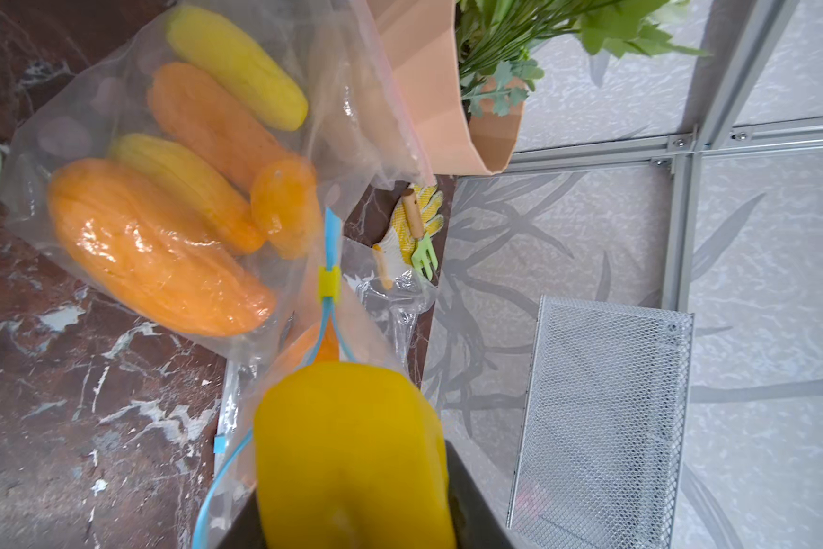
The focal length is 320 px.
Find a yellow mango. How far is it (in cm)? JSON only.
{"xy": [206, 38], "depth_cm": 22.9}
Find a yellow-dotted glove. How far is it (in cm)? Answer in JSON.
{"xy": [398, 241], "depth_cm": 51.4}
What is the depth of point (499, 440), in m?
0.616
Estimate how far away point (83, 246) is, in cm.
17.5
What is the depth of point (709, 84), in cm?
41.8
